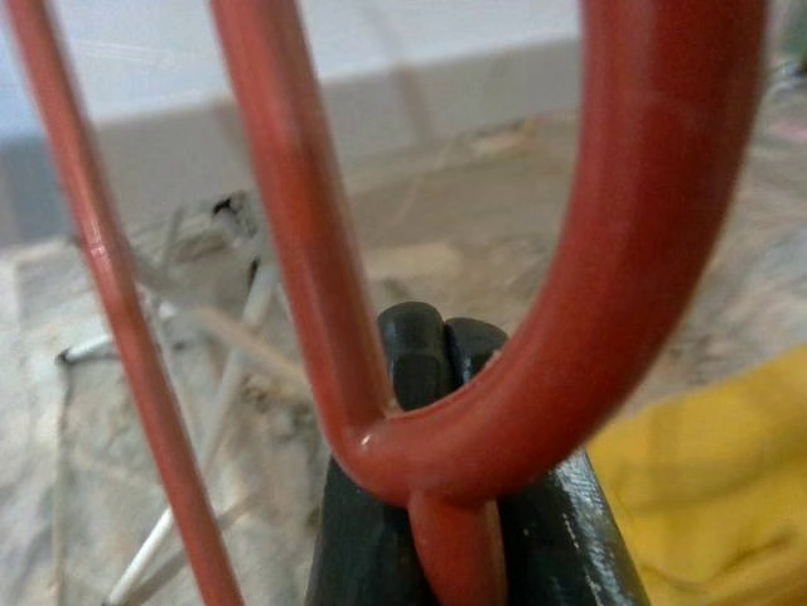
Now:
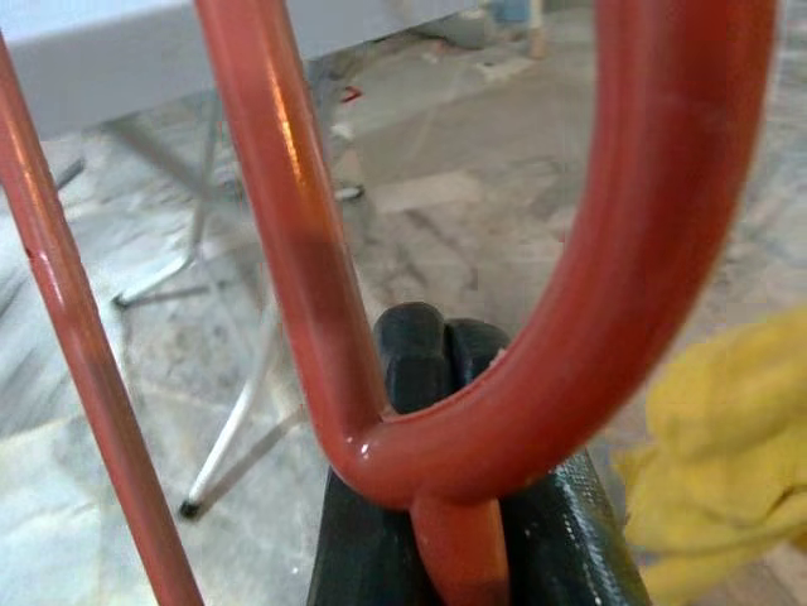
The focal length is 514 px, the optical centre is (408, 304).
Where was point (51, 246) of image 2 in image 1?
moved
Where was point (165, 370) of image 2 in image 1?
[106, 440]
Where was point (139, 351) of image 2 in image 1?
[79, 415]
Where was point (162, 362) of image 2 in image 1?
[103, 431]
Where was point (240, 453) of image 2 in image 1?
[176, 546]
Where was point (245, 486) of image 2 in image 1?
[177, 587]
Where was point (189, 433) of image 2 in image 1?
[122, 518]
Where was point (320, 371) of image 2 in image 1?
moved
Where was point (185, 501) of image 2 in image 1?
[105, 603]
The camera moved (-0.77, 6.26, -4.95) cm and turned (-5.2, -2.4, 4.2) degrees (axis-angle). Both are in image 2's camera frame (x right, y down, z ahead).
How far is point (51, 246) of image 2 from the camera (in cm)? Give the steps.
Same point in image 1: it moved, so can't triangulate
Depth by eye ~ 11.3 cm
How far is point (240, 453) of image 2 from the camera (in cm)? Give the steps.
Same point in image 1: (176, 546)
Lens distortion: small
Without the rotation = (176, 546) rotated by (5.2, 2.4, -4.2) degrees = (225, 502)
Parallax in y = 502 - 453 = 49 px
Pixels from centre = 502 - 304 = 198 px
Depth = (focal length * move down - pixels from centre * move ahead) / parallax = (514 * 6.26 - 198 * (-4.95)) / 49 = (3217.64 - (-980.1)) / 49 = 4197.74 / 49 = 85.7 cm
